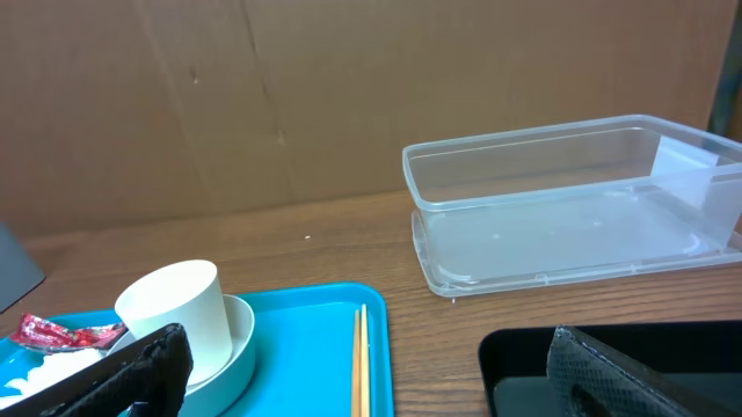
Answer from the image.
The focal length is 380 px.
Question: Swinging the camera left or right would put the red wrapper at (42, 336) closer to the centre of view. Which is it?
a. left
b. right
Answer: a

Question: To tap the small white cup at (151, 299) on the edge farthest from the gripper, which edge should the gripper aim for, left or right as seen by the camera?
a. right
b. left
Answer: b

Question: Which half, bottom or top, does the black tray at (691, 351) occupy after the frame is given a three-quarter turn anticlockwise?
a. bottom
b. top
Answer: a

